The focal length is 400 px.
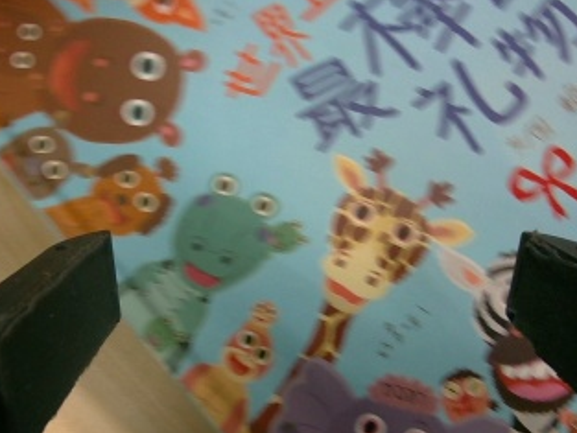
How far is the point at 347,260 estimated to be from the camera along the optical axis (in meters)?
0.15

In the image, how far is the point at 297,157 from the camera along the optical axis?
0.491 feet

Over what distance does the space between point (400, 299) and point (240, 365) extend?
0.06 m

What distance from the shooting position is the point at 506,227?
0.507ft

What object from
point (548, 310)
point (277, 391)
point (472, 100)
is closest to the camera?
point (548, 310)

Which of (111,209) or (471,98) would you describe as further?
(471,98)

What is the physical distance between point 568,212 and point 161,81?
0.16 meters

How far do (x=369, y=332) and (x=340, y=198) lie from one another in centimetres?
4.9

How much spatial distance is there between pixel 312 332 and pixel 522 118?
0.12 m

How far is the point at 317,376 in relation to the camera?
13.8 cm

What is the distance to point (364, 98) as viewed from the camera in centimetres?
15.6

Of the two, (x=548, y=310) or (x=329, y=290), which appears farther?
(x=329, y=290)

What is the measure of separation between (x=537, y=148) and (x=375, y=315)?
9.4 centimetres

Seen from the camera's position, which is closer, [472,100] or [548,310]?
[548,310]

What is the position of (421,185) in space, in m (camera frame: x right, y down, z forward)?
(0.050, -0.012, 0.154)

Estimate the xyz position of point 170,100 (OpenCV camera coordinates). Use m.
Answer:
(-0.044, -0.043, 0.148)

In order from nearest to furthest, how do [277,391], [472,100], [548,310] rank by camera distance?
1. [548,310]
2. [277,391]
3. [472,100]

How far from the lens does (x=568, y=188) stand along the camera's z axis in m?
0.16

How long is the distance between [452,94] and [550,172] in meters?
0.05

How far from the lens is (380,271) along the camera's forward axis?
14.7 cm

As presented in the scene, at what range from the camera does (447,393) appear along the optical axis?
0.14 meters

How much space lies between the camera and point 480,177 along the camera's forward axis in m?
0.16

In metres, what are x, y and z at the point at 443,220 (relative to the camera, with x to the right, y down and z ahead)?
(0.058, 0.001, 0.152)
